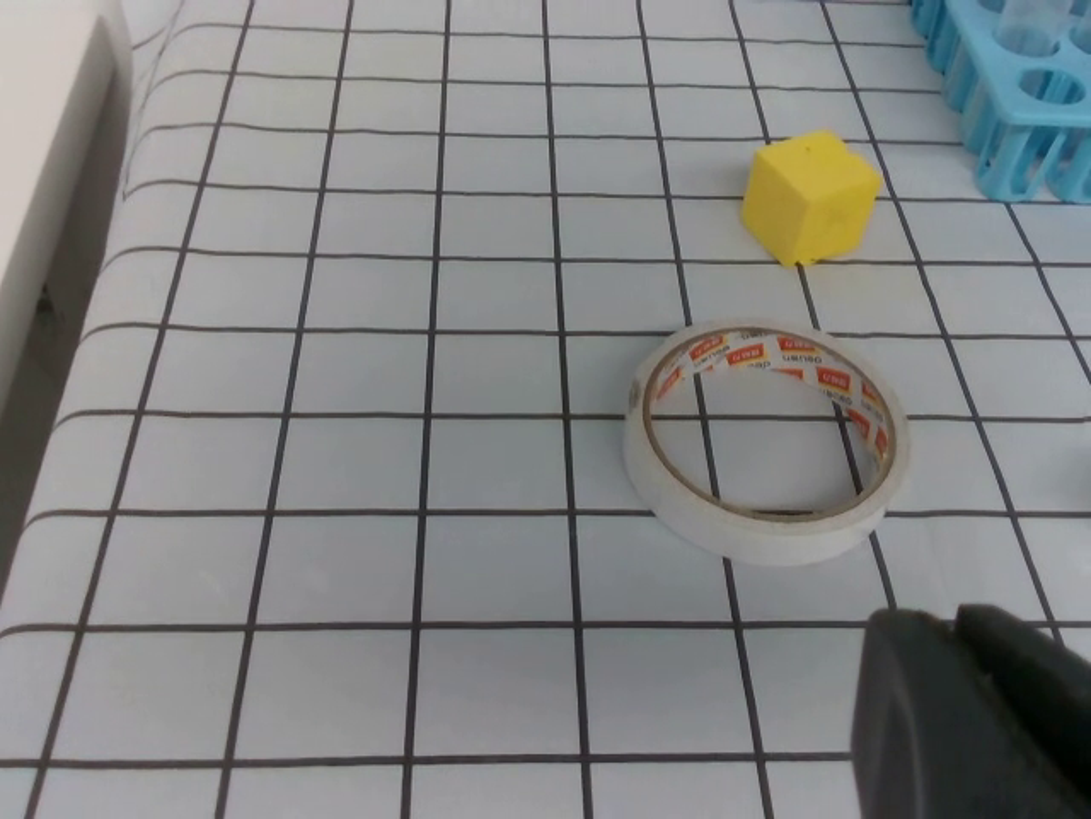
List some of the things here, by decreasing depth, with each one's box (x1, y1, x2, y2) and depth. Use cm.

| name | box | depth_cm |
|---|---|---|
| blue plastic tube rack | [910, 0, 1091, 203] | 43.0 |
| yellow cube | [742, 131, 881, 266] | 41.7 |
| white tape roll | [624, 319, 909, 566] | 34.1 |

